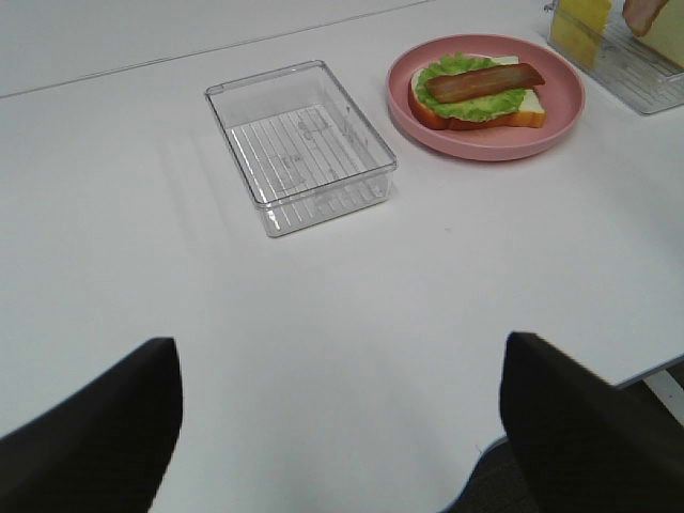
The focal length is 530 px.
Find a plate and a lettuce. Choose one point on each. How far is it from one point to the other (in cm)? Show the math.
Plate: at (561, 95), depth ~ 57.8 cm
Lettuce: at (485, 107), depth ~ 55.3 cm
Difference across the image ~ 9.1 cm
Depth difference = 57.8 - 55.3 = 2.5 cm
Distance = sqrt(difference across the image**2 + depth difference**2) = sqrt(9.1**2 + 2.5**2) = 9.4 cm
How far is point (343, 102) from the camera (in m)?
0.541
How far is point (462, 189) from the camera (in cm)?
51.1
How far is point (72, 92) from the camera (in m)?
0.633
